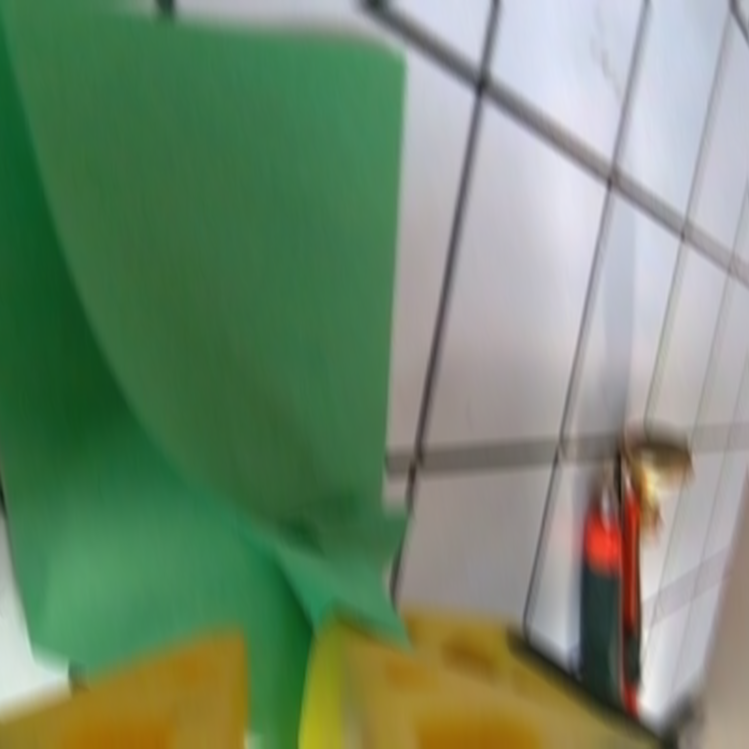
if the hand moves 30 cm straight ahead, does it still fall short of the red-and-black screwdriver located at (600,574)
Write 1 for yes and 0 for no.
0
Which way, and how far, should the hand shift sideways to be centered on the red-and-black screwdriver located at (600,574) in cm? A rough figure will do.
13 cm to the right
